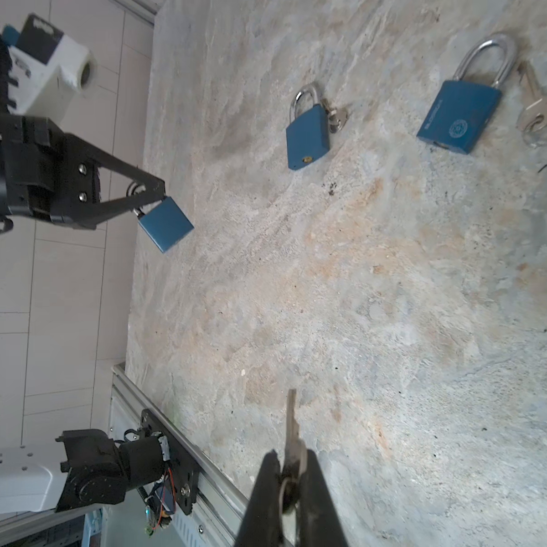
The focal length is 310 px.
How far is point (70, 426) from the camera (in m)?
0.684
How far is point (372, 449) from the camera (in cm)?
24.4
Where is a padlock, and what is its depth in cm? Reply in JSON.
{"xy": [466, 101], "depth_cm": 19.2}
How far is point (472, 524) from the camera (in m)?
0.192
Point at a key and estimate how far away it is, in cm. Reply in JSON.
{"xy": [542, 107], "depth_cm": 17.4}
